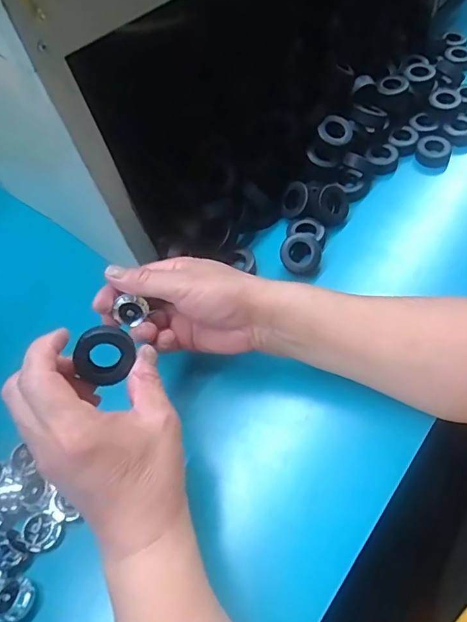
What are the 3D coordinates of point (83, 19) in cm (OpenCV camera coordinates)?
(-8.8, -17.5, 29.1)

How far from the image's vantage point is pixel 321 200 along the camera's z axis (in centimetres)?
45.3

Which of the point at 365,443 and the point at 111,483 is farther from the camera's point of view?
the point at 365,443

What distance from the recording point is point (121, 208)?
15.43 inches

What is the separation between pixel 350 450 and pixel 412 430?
0.05 meters

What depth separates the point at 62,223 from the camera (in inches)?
20.73

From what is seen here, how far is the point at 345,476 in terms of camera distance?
13.74 inches

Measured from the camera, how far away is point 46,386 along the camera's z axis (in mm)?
272

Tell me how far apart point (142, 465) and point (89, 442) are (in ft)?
0.10

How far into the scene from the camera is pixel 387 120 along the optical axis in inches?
19.87

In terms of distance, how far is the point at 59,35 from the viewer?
0.29m

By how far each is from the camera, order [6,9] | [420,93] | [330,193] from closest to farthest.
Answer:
[6,9]
[330,193]
[420,93]

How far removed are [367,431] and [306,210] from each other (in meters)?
0.22

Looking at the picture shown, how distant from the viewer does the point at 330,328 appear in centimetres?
33.7

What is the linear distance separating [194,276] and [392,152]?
297mm

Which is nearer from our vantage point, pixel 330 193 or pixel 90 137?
pixel 90 137

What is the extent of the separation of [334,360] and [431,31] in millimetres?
624

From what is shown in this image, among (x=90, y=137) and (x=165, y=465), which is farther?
(x=90, y=137)

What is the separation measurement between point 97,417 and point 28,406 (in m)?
0.04

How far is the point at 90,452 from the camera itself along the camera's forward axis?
26.6 cm

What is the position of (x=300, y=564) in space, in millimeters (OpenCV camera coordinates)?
(47, 170, 323)

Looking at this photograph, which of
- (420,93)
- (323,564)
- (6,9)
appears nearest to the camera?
(6,9)

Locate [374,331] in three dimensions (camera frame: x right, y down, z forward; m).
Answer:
(0.102, 0.015, 0.331)
